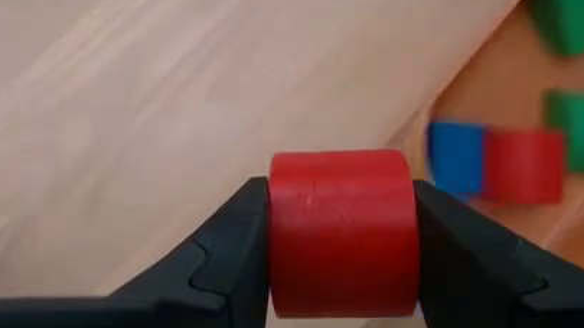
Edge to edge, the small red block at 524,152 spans 3.3 centimeters.
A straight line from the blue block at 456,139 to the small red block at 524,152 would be 2.9 centimeters long.
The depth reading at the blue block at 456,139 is 19.1 centimeters.
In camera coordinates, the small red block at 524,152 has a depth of 19.1 centimeters.
